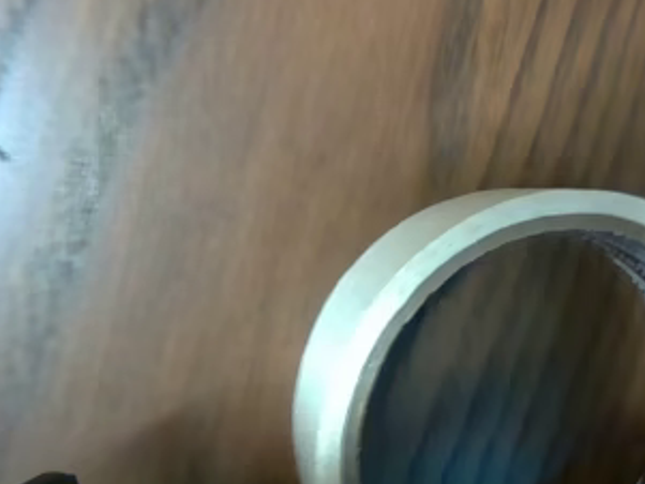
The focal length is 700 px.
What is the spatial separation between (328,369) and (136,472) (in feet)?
0.14

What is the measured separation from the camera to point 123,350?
126 millimetres

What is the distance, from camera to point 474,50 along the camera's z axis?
5.26 inches

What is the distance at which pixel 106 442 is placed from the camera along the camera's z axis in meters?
0.13

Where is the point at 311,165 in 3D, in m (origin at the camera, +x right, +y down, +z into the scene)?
(-0.002, -0.014, 0.129)

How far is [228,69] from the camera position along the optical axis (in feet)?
0.41

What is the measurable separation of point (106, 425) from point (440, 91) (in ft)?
0.28

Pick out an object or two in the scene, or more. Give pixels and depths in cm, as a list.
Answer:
- roll [532,416]: 14.2 cm

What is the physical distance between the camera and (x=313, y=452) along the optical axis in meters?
0.12

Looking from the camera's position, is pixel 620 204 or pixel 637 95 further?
pixel 637 95

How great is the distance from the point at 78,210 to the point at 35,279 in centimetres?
1.4

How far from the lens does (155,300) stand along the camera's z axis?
0.13 m

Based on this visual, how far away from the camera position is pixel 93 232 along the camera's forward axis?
12.3cm

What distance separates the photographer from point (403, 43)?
0.430 ft

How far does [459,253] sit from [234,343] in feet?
0.15

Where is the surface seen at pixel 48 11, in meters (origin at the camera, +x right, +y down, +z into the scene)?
(-0.045, -0.038, 0.120)

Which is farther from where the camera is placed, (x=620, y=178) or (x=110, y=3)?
(x=620, y=178)
